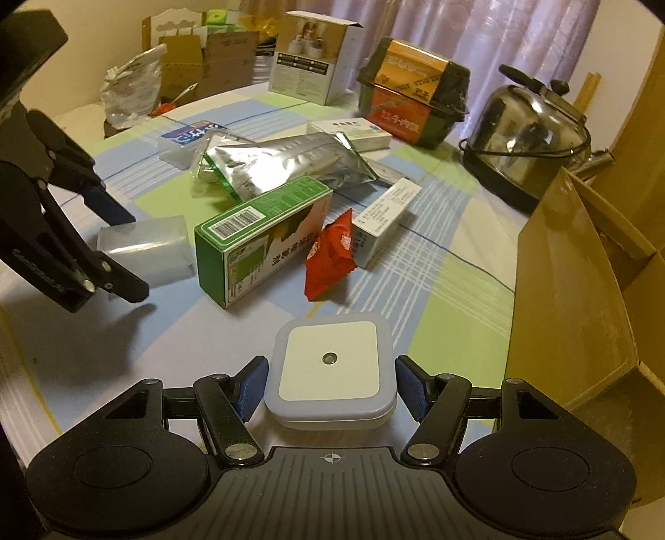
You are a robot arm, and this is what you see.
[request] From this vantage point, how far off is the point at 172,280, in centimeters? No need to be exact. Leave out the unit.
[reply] 21
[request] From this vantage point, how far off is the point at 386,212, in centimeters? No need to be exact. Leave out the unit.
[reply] 27
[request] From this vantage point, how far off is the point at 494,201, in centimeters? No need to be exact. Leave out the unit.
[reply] 44
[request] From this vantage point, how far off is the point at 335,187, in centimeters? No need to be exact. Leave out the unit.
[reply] 32
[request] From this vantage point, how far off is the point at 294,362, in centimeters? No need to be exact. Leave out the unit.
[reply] 14
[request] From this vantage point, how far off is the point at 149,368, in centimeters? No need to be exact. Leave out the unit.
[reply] 17
